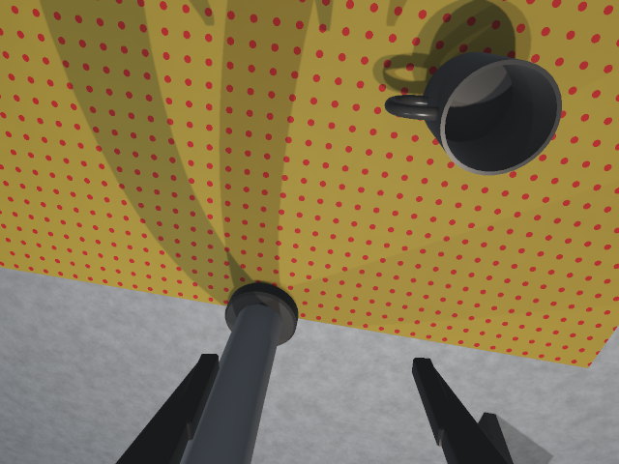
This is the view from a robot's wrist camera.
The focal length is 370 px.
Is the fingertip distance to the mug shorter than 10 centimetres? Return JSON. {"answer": false}
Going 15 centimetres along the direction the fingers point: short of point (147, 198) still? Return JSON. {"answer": true}
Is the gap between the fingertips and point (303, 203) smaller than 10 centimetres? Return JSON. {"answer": false}
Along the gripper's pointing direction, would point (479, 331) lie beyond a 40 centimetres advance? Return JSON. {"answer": false}
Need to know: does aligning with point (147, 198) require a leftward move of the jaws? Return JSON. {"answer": true}
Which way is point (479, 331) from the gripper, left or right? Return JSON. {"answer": "right"}
